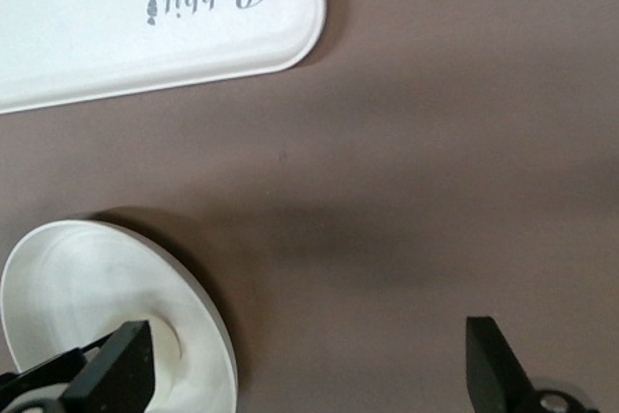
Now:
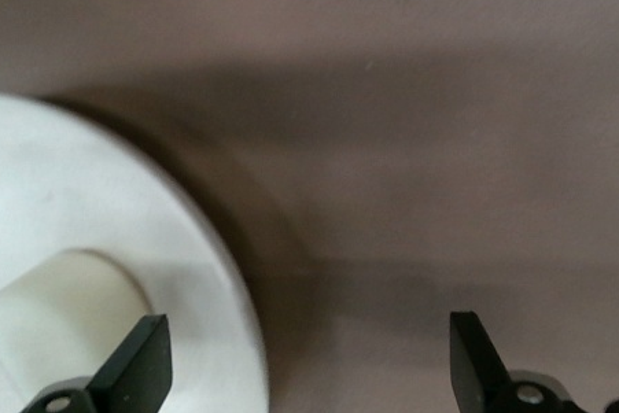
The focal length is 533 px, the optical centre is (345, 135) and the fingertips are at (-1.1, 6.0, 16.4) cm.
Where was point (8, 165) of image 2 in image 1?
[82, 253]
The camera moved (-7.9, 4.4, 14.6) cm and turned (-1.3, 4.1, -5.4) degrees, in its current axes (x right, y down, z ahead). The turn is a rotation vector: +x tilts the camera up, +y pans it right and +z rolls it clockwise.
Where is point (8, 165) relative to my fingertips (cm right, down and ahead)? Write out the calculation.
Match in image 1: (82, 253)
Lens distortion: small
With the camera's turn undone = (82, 253) rotated by (1.3, -4.1, 5.4) degrees = (24, 217)
Disparity in y = 217 - 165 = 52 px
Pixels from centre = 217 - 135 = 82 px
Depth = (focal length · move down - pixels from centre · move ahead) / disparity = (533 · 4.4 - 82 · 14.6) / 52 = (2345.2 - 1197.2) / 52 = 1148 / 52 = 22.1 cm
Right of the camera = (x - centre x) · depth / focal length = (8 - 345) · 22.1 / 533 = -14.0 cm
Down from the camera = (y - centre y) · depth / focal length = (165 - 135) · 22.1 / 533 = 1.2 cm
From the fingertips = (right, down, depth) - fingertips = (-14.0, 1.2, 22.1) - (-1.1, 6.0, 16.4) = (-12.9, -4.8, 5.7) cm
Would the fingertips close on that exact spot? no
